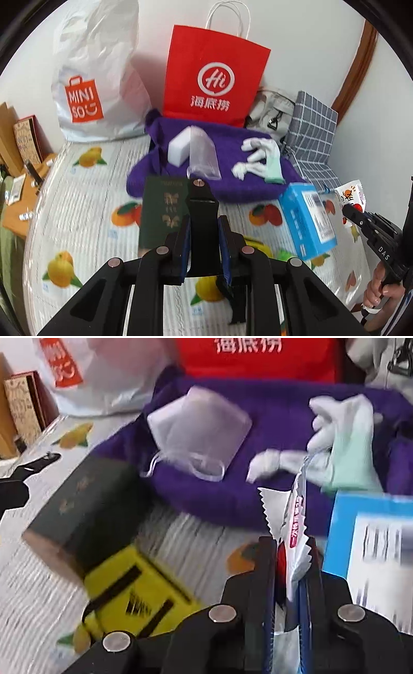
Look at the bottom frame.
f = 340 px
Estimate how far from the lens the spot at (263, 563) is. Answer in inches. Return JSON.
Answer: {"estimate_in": 4.1}
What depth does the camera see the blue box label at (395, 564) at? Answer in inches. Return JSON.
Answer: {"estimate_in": 7.5}
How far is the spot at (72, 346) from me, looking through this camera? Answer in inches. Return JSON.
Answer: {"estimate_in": 16.4}
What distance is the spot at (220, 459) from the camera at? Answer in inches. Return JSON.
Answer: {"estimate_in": 14.9}
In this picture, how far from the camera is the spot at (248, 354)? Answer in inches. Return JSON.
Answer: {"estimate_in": 16.4}
